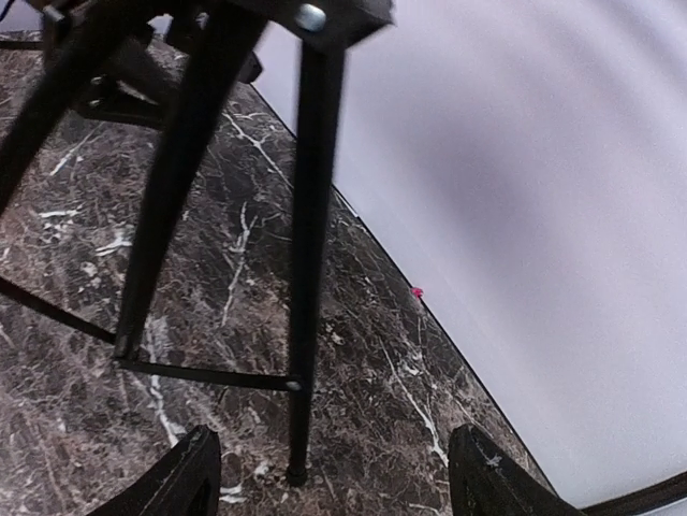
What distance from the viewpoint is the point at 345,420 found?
1.085ft

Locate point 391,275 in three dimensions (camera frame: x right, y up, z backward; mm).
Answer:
(80, -23, -506)

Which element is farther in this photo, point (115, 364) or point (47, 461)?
point (115, 364)

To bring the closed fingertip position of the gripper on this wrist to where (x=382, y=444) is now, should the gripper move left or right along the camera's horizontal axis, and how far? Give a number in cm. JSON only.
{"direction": "right", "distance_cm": 4.9}

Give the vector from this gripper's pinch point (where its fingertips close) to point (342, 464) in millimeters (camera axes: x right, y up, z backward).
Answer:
(8, -135, -206)

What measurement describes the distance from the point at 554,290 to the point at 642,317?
127 mm

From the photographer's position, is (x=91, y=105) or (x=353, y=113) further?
(x=353, y=113)

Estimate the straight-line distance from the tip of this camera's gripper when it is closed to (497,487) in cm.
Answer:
4.7

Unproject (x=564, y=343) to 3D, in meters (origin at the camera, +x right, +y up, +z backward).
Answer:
(0.307, -0.112, -0.415)

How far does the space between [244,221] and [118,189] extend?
14.8cm

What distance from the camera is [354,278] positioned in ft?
1.508

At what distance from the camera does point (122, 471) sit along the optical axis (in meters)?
0.201

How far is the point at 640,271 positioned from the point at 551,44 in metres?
0.293

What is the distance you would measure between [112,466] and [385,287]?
1.241 ft

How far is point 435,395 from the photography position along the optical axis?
416 mm

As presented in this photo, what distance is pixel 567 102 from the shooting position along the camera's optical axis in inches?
13.73

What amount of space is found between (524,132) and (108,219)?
0.475 meters

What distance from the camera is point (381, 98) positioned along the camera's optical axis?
50.1 cm

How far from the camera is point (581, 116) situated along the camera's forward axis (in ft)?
1.126

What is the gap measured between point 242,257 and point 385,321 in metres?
0.191

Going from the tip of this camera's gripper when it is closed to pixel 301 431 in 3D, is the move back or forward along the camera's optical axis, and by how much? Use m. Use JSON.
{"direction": "forward", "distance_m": 0.108}

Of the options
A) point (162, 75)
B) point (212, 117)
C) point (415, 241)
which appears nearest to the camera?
point (212, 117)

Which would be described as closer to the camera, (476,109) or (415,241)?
(476,109)

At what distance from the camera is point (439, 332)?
1.612ft

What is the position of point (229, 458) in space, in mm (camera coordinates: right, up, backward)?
(-82, -156, -252)

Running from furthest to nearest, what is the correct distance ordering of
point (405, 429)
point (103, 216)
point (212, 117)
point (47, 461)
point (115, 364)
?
point (405, 429)
point (103, 216)
point (115, 364)
point (47, 461)
point (212, 117)

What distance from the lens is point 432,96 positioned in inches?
17.90
